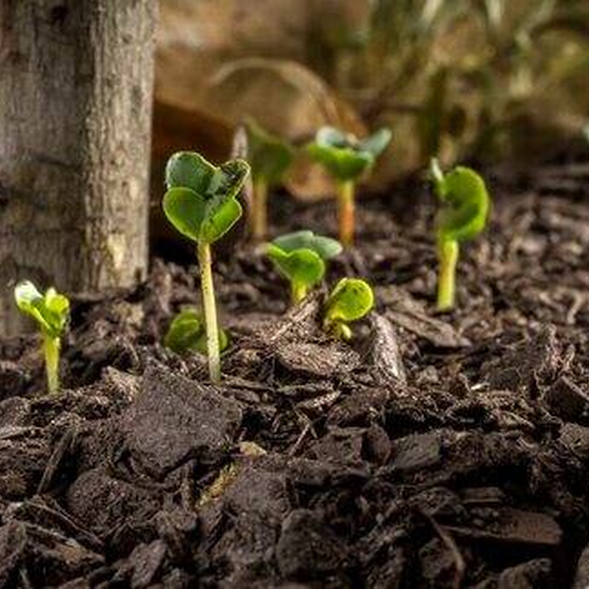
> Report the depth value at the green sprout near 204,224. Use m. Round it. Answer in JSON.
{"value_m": 0.44}
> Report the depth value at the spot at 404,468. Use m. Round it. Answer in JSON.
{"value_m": 0.41}
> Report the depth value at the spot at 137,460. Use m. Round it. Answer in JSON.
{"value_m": 0.42}
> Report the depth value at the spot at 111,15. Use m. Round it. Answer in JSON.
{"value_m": 0.49}
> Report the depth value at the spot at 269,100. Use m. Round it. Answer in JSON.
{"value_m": 0.65}
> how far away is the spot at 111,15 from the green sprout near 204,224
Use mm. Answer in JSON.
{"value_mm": 80}
